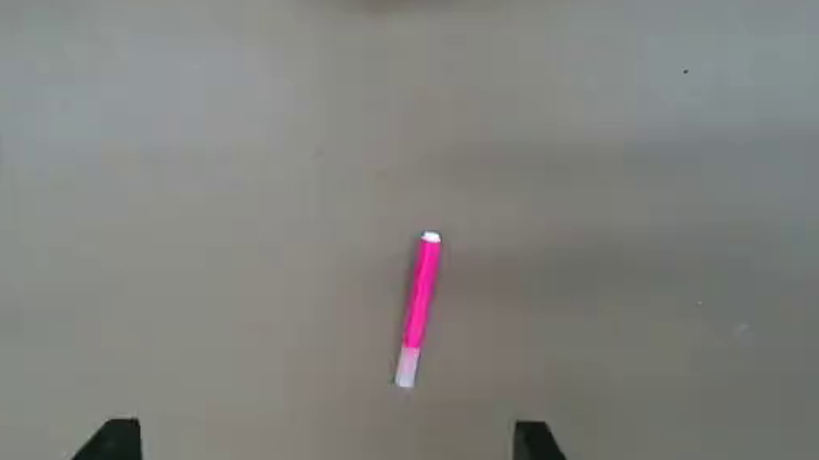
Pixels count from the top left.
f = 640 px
Input: Side offset from my fingertips to the pink marker @ (420,310)? Reply in plain English.
Output: Something like 4.7 centimetres to the right.
Input: What forward distance along the approach axis separates the fingertips from the pink marker @ (420,310)? Reply in plain English.
Output: Roughly 36.1 centimetres.
